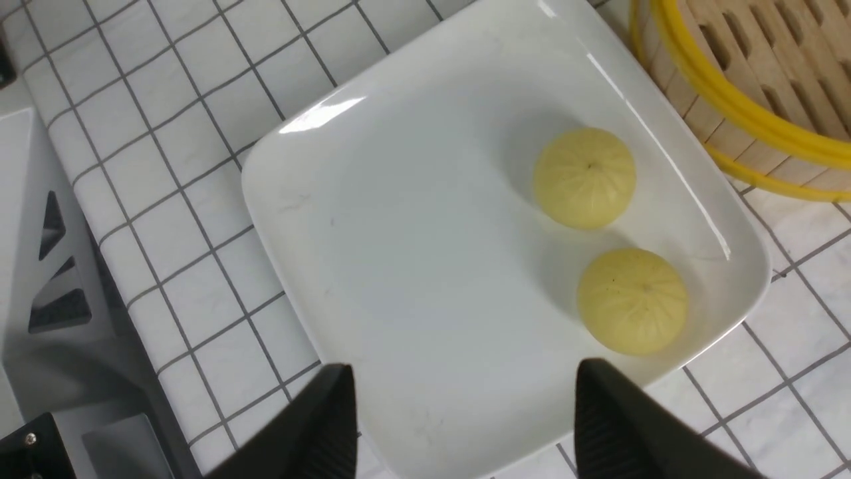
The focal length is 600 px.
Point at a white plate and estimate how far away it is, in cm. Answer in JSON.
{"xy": [427, 263], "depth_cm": 36.4}
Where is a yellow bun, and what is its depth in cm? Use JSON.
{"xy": [630, 291], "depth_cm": 30.1}
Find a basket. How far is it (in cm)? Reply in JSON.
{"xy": [746, 58], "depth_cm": 33.8}
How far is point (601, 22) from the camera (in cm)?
35.7
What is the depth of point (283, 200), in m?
0.378
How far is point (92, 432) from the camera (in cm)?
43.5
